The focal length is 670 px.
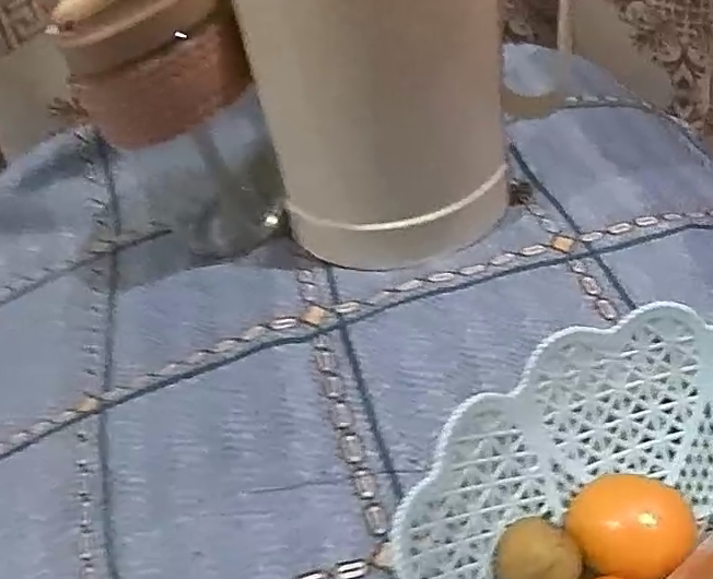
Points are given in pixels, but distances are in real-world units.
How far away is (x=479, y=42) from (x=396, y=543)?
0.21 meters

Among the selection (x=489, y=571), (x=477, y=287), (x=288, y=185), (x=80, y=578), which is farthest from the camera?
(x=288, y=185)

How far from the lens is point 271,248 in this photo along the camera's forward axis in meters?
0.38

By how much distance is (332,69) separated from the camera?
0.28 meters

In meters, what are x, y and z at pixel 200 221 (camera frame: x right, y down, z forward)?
(-0.096, -0.044, 0.407)

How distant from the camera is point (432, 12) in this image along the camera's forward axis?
0.26 meters

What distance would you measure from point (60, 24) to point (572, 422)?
282 mm

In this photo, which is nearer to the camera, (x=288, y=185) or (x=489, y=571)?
(x=489, y=571)

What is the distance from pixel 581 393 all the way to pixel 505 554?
0.214 ft

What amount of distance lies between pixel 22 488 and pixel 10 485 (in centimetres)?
1.0

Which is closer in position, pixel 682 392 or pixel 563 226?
pixel 682 392

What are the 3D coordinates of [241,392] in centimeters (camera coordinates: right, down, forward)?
(-5.3, 4.5, 30.4)

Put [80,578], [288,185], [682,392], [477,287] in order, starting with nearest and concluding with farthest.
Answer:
[682,392]
[80,578]
[477,287]
[288,185]

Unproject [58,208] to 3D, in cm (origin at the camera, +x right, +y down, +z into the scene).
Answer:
(-20.9, -6.5, 43.6)

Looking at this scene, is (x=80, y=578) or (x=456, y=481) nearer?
(x=456, y=481)

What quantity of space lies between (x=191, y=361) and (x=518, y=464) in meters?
0.18

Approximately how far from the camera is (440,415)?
271 mm

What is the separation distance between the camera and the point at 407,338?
0.997 ft

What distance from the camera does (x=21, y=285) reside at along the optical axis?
0.41 meters

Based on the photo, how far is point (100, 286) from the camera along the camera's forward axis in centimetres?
39.2

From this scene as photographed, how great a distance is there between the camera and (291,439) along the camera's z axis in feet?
0.92

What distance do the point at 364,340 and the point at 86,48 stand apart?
0.19m

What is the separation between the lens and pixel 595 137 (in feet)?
1.29
